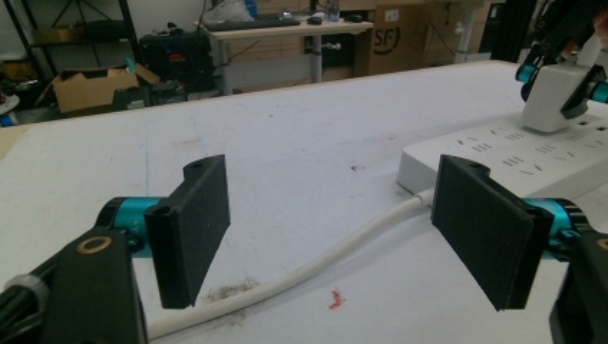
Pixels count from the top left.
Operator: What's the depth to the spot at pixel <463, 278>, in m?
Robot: Depth: 0.17 m.
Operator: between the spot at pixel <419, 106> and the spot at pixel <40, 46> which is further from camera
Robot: That would be the spot at pixel <40, 46>.
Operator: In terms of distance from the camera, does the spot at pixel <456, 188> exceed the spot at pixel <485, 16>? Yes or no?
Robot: No.
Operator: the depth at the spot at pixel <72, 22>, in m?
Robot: Roughly 2.53 m from the viewpoint.
